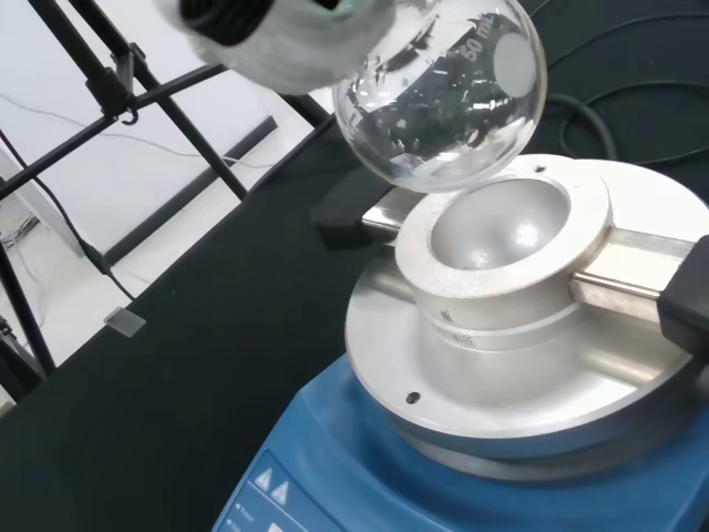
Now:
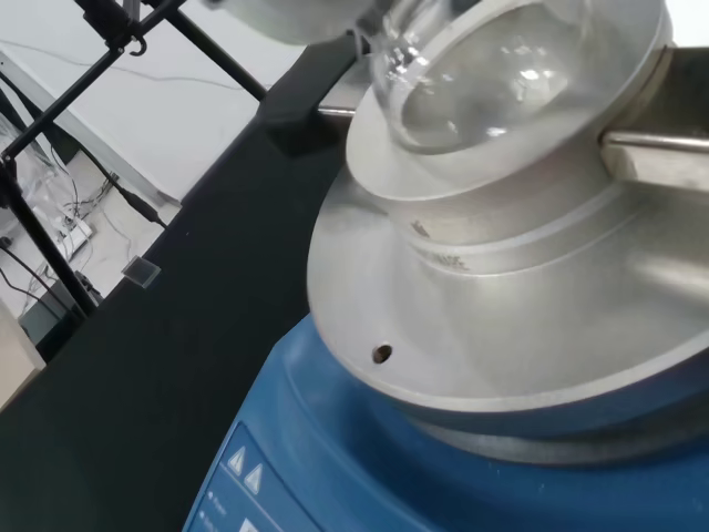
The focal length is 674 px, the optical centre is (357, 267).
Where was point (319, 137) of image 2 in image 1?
[356, 240]
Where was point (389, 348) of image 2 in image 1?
[418, 394]
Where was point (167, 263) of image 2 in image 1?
[153, 316]
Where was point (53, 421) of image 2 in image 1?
[36, 451]
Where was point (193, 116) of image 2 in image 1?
[130, 173]
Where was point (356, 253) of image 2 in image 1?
[385, 326]
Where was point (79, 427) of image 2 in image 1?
[65, 457]
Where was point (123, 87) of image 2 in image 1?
[64, 135]
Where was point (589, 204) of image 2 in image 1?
[559, 313]
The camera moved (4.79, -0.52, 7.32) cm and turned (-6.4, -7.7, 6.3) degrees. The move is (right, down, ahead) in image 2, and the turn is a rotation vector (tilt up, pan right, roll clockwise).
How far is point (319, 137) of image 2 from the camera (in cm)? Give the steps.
In image 1: (356, 240)
Lens distortion: small
Corrected for the turn = (356, 240) rotated by (6.4, 7.7, -6.3) degrees = (440, 159)
Parallax in x = 440 - 319 = 121 px
Pixels from centre = 440 - 357 = 83 px
Depth = (focal length · move right - pixels from centre · move ahead) / parallax = (674 · 4.79 - 83 · 7.32) / 121 = (3228.46 - 607.56) / 121 = 2620.9 / 121 = 21.7 cm
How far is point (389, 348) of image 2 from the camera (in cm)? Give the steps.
In image 1: (418, 394)
Lens distortion: small
Corrected for the turn = (418, 394) rotated by (6.4, 7.7, -6.3) degrees = (519, 307)
Parallax in x = 519 - 389 = 130 px
Pixels from centre = 519 - 357 = 162 px
Depth = (focal length · move right - pixels from centre · move ahead) / parallax = (674 · 4.79 - 162 · 7.32) / 130 = (3228.46 - 1185.84) / 130 = 2042.62 / 130 = 15.7 cm
